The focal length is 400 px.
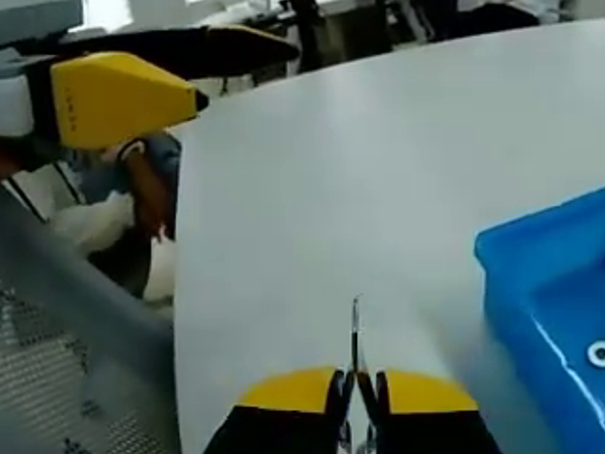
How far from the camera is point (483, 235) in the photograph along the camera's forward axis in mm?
175

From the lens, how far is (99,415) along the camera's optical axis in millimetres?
180

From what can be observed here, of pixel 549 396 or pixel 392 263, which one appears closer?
pixel 549 396

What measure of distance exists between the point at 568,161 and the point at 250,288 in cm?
27.9

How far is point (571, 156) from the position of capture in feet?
0.956

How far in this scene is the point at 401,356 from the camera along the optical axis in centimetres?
19.6

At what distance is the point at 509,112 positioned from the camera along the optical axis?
37.9cm

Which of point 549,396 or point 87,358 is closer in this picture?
point 549,396

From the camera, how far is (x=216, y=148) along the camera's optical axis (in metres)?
0.470

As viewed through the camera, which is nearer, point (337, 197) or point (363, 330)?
point (363, 330)

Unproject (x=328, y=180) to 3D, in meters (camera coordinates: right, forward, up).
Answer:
(0.022, 0.351, 0.041)

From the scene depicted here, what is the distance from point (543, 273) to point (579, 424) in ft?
0.333

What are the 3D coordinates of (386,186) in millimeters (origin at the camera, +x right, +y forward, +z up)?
(69, 323, 33)

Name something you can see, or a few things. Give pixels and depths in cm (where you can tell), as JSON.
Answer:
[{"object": "white table", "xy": [501, 127], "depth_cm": 35.9}, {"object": "tweezers", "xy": [356, 337]}]

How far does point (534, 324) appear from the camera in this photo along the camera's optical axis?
0.441 ft

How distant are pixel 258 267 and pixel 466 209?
0.511 ft

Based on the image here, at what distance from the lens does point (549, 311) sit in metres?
0.184

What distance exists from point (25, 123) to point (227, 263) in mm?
203
